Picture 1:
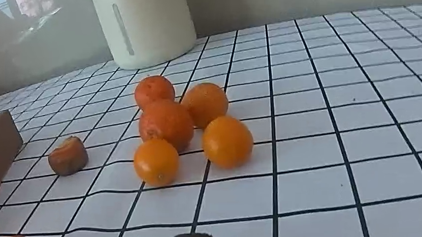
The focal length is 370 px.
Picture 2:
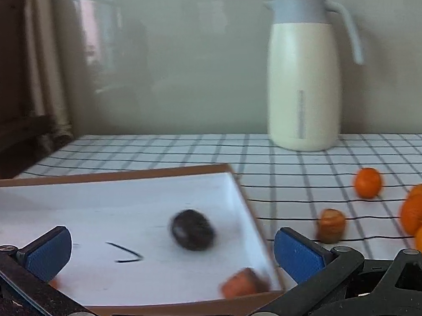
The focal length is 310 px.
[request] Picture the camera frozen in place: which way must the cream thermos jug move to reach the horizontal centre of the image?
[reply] Left.
